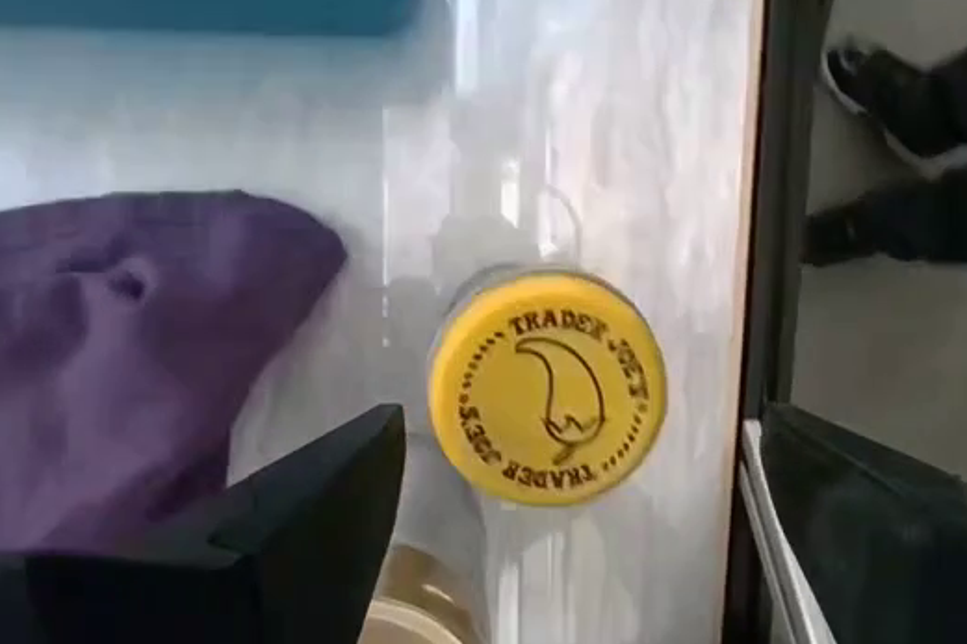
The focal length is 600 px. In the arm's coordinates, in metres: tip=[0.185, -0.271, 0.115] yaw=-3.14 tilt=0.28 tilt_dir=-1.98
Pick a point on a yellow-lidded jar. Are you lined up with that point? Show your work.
Yellow-lidded jar: at (544, 373)
Where the gripper would land: (580, 421)
Offset right in the image ≈ -0.007 m
Offset up in the image ≈ 0.009 m
Image right, in the arm's axes = (cos(yaw), sin(yaw)) = (cos(-3.14), sin(-3.14)) = (-1.000, -0.002)
Image up, in the arm's axes = (-sin(yaw), cos(yaw)) = (0.002, -1.000)
Move = offset right · image right + offset up · image up = -0.007 · (-1.000, -0.002) + 0.009 · (0.002, -1.000) = (0.007, -0.009) m
Goal = tip + move = (0.185, -0.271) + (0.007, -0.009) = (0.192, -0.280) m
Length of the move = √(0.007² + (-0.009)²) = 0.011 m
Lined up (within 0.02 m)? 0.011 < 0.02, so yes
